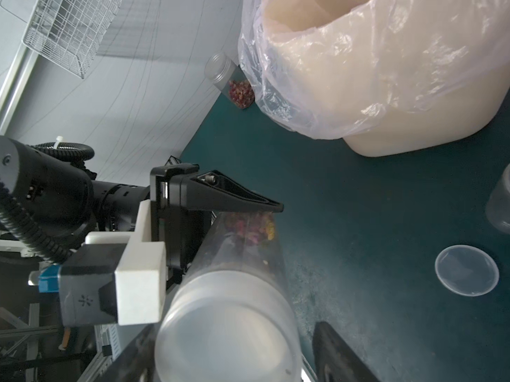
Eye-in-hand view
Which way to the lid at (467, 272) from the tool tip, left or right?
Right.
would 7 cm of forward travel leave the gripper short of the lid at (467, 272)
yes
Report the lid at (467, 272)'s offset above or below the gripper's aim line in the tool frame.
Down by 10.8 cm.
